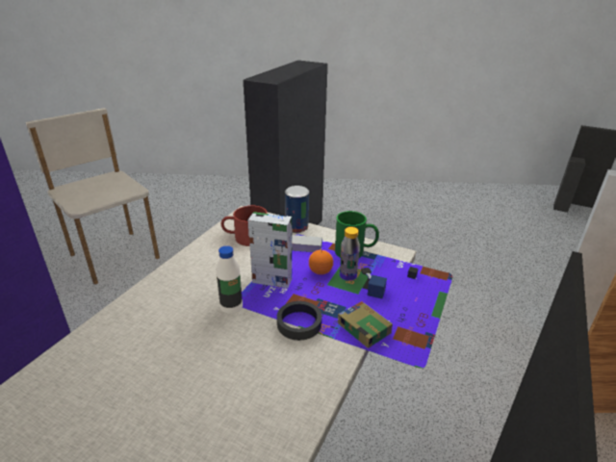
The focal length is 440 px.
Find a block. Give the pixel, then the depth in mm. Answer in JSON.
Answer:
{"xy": [306, 243], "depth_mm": 1166}

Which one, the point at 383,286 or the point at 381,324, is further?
the point at 383,286

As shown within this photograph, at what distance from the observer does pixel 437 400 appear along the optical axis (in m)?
1.877

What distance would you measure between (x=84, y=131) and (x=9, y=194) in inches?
43.00

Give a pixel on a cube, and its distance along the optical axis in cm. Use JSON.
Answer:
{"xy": [376, 287], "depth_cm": 100.4}

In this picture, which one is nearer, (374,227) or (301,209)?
(374,227)

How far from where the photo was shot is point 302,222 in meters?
1.242

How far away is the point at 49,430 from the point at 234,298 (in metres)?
0.394

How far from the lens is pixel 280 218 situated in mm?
979

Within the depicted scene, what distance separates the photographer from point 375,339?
2.914 ft

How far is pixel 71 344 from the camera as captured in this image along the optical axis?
34.86 inches

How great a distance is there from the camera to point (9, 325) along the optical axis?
1.672 m

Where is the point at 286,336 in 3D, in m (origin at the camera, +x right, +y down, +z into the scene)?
(-0.045, 0.217, 0.906)

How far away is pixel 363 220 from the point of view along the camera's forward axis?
1.146 meters

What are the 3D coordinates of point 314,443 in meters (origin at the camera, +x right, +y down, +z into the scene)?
(0.010, 0.342, 0.710)

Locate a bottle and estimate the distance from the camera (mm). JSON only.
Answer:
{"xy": [228, 281], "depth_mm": 923}

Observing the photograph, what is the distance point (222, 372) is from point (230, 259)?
0.730 feet

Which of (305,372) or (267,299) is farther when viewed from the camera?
(267,299)

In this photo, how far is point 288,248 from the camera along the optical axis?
99.2cm

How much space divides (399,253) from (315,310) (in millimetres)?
347
